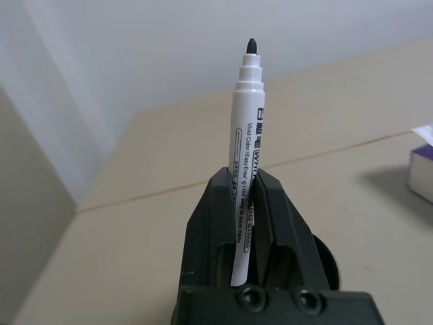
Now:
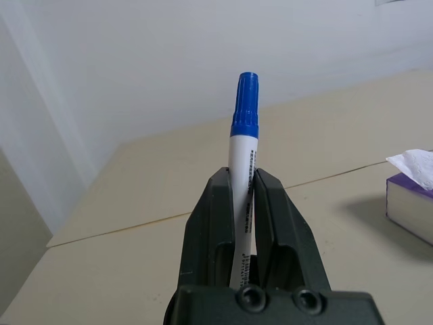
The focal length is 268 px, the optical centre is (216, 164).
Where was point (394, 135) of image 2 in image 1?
[421, 103]
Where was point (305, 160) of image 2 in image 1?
[325, 129]
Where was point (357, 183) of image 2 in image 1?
[379, 154]
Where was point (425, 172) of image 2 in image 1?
out of view
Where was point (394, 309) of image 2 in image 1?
[411, 276]
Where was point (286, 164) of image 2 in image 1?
[305, 133]
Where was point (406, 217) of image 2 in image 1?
[430, 188]
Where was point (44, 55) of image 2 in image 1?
[55, 20]
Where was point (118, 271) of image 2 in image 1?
[142, 236]
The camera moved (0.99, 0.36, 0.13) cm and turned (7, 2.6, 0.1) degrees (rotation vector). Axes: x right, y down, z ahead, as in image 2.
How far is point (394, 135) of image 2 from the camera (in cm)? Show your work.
Same point in image 1: (421, 103)
Lens distortion: small
With the camera's turn undone = (421, 103) rotated by (-7, -2.6, -0.1) degrees = (399, 138)
Parallax in x = 399 − 394 = 5 px, too small to triangulate
Depth by eye ≈ 48.1 cm
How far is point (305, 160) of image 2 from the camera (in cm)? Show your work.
Same point in image 1: (325, 129)
Lens distortion: small
With the camera's turn undone = (325, 129) rotated by (-7, -2.6, -0.1) degrees = (310, 162)
Parallax in x = 310 − 305 = 5 px, too small to triangulate
Depth by eye ≈ 49.0 cm
